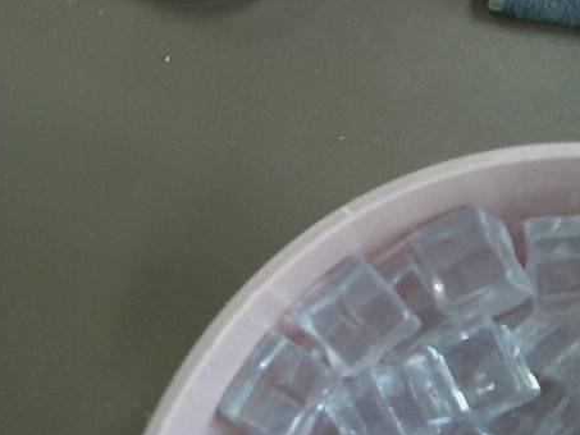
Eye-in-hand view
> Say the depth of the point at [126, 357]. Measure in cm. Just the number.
21.5
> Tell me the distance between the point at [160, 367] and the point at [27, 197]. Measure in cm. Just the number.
8.1
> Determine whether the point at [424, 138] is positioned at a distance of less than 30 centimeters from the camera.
Yes
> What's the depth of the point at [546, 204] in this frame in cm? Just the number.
16.6
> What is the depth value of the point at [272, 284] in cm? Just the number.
16.3
